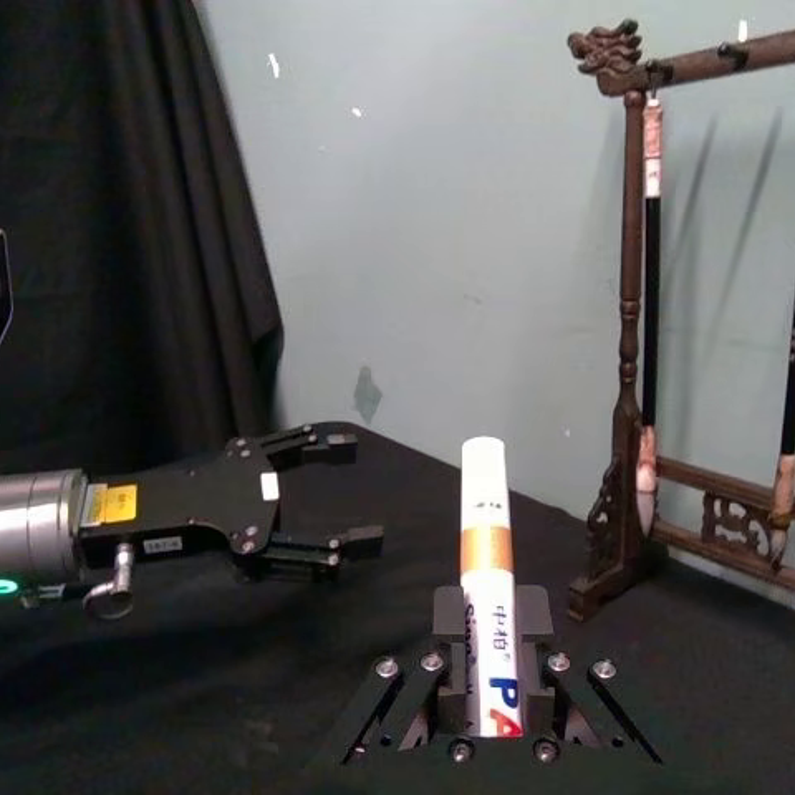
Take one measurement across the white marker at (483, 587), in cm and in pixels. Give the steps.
Real span ≈ 1.3 cm
Opposite edges: (463, 588), (514, 586)
Apparent span = √((514 - 463)² + (588 - 586)²) = 51 px
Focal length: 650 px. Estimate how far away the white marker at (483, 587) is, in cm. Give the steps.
Distance = focal length · real span / apparent span = 650 · 1.3 / 51 = 16.6 cm
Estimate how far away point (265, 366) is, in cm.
105.1
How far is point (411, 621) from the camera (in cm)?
44.6
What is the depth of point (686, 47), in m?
0.41
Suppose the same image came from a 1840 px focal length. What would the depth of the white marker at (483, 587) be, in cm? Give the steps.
Distance = focal length · real span / apparent span = 1840 · 1.3 / 51 = 46.9 cm
